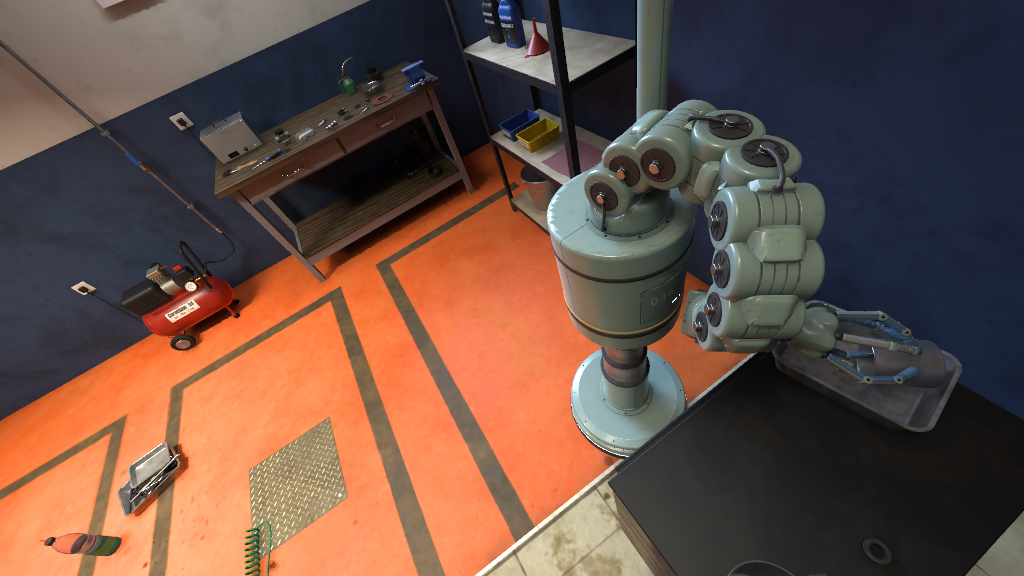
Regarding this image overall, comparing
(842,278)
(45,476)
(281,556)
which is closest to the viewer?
(842,278)

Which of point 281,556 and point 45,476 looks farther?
point 45,476

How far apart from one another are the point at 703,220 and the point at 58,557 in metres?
3.703

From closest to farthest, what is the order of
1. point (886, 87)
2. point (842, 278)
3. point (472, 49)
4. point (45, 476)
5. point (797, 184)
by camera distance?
1. point (797, 184)
2. point (886, 87)
3. point (842, 278)
4. point (472, 49)
5. point (45, 476)

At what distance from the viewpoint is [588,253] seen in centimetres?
67.4

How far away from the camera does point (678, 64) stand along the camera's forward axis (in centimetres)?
135.7

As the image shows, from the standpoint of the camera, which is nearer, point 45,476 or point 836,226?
point 836,226

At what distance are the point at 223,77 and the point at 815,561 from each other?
337.7cm

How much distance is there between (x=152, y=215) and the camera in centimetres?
251.2

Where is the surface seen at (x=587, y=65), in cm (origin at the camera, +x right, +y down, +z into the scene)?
(29.4, -86.7, 142.0)

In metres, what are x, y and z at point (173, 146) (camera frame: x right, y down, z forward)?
(-2.194, -0.917, 2.364)

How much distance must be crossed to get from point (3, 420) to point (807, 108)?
5214 millimetres

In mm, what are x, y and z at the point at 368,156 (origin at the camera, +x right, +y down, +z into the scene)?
(-1185, -1086, 3012)

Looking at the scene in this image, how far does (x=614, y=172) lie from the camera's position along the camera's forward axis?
593 millimetres

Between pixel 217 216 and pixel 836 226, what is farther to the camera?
pixel 217 216

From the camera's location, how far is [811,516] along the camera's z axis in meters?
0.633

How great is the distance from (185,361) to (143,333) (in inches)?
26.36

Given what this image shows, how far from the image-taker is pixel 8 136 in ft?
6.547

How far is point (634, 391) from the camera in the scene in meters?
1.248

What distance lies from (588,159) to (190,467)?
2774mm

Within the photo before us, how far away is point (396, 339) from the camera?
2.253 meters

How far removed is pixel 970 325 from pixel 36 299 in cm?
472.1

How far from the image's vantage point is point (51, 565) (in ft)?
6.211
